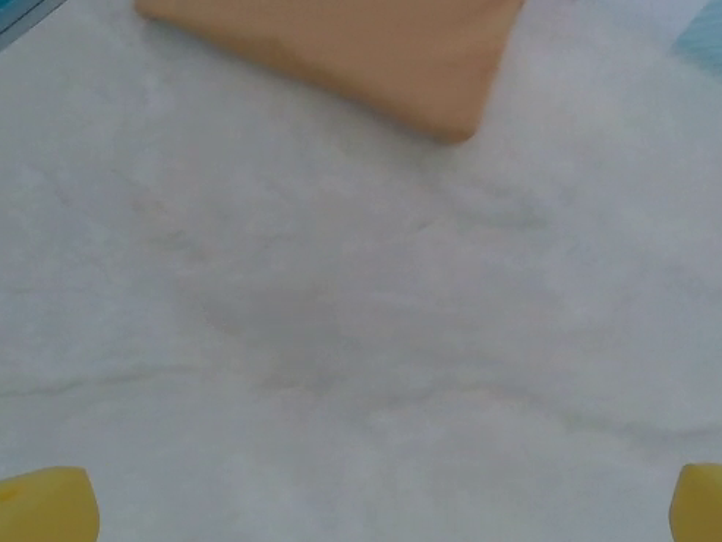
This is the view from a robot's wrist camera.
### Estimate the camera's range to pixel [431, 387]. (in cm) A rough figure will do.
29 cm

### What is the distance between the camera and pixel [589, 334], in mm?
324 mm

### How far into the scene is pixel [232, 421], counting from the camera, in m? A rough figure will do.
0.26 m

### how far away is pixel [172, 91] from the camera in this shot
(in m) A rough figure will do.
0.34 m

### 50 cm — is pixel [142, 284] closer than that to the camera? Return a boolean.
True

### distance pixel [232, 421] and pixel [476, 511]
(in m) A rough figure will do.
0.12 m

